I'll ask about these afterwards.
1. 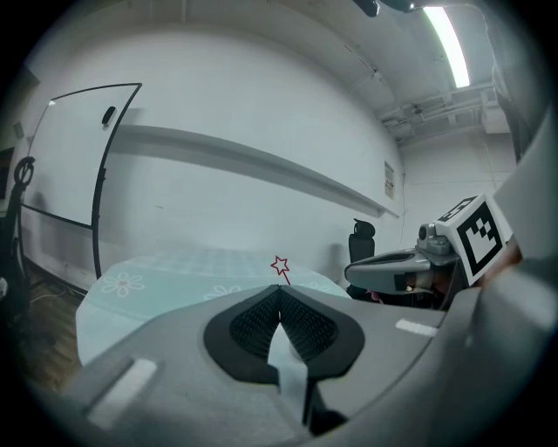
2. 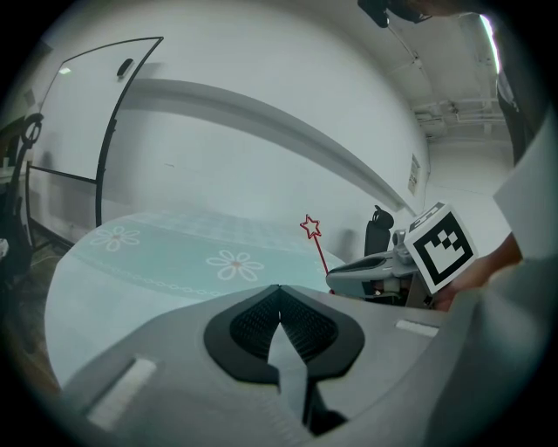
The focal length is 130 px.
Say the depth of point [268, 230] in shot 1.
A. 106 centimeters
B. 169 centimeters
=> A
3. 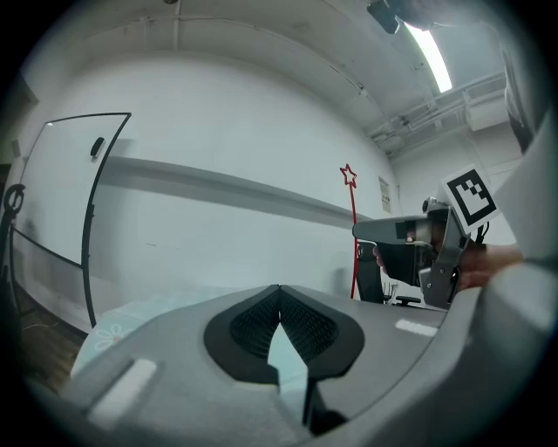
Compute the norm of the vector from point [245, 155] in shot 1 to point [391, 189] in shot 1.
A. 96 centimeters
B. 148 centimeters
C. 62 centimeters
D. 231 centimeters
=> D
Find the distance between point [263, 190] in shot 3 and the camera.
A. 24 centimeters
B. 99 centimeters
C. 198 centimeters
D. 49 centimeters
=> B
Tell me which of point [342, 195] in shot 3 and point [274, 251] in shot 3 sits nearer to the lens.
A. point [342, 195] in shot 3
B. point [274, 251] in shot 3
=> B
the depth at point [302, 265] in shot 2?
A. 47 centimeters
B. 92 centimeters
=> A
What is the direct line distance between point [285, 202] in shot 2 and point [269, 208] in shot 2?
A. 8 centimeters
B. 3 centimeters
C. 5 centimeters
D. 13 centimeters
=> D
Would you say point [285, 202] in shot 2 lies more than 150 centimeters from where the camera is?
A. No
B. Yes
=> A
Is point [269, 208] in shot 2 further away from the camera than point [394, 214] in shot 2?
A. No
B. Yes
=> A
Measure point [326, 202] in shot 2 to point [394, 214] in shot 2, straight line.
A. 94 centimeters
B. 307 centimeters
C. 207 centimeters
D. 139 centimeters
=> D
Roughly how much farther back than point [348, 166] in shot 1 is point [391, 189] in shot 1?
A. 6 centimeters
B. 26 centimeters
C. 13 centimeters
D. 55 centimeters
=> D
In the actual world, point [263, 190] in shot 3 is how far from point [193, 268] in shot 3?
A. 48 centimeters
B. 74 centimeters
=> B
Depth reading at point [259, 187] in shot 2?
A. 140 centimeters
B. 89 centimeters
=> B
